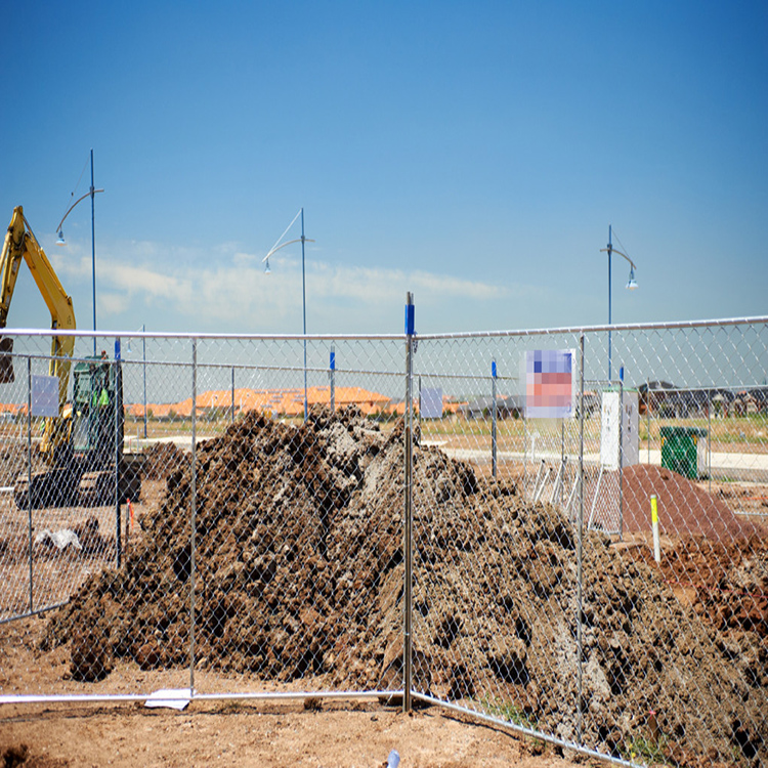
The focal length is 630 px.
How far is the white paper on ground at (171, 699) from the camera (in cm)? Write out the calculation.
Edge pixels: (145, 699), (191, 699)
True span ≈ 36.4 cm
Apparent span = 191 − 145 = 46 px
Depth = focal length × true span / apparent span = 630 × 36.4 / 46 = 498.5 cm
